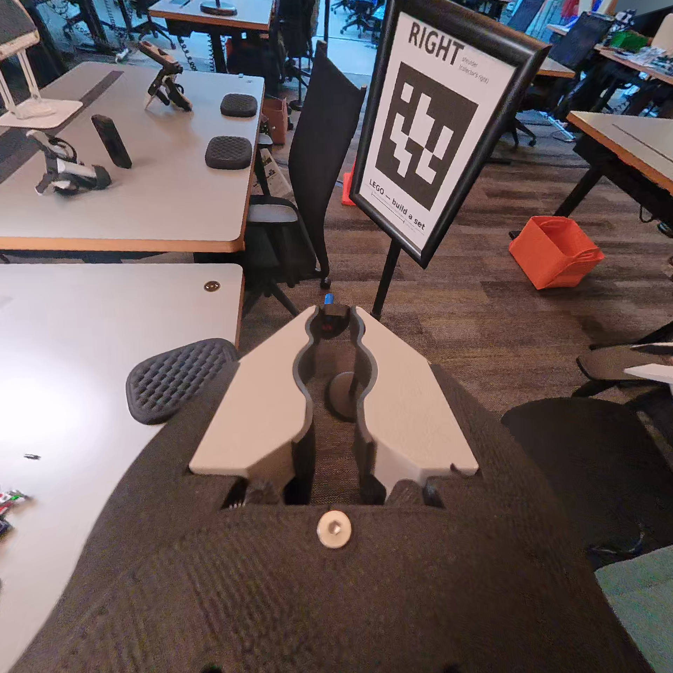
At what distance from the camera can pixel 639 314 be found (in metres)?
1.796

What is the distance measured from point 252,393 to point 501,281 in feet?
6.963

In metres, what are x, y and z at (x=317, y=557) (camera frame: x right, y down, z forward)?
(-0.003, 0.037, 0.047)

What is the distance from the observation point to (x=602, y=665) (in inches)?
1.48

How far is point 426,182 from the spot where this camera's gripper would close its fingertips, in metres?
0.419

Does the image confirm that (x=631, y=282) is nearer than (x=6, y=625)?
No

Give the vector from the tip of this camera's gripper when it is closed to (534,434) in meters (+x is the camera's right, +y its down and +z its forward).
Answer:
(0.527, 0.274, 0.599)

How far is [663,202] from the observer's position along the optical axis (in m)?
1.219

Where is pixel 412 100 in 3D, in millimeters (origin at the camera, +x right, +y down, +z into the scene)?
(114, -354, 424)

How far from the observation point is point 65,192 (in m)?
0.674

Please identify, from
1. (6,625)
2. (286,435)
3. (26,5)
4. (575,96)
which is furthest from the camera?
(575,96)

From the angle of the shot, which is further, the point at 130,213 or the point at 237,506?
the point at 130,213

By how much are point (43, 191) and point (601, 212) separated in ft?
11.830

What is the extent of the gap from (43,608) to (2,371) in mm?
376

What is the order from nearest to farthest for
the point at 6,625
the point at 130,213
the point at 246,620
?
1. the point at 246,620
2. the point at 6,625
3. the point at 130,213

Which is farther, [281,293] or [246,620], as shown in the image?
[281,293]

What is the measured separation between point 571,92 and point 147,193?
529.1cm

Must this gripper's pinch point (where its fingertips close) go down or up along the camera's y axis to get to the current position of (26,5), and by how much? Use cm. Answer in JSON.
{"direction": "up", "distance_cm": 261.9}

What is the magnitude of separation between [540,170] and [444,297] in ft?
7.646

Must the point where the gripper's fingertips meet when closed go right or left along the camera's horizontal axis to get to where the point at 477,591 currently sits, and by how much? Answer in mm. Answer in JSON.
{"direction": "right", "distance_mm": 22}

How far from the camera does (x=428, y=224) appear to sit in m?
0.496

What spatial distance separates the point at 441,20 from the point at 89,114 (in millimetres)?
1151

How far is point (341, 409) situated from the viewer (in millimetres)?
1227

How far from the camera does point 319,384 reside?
131.8cm

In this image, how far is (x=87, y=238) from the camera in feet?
1.945

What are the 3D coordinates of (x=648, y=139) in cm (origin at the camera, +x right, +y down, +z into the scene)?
(156.8, -98.8, 141.8)

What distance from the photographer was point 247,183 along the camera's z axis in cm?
77.9
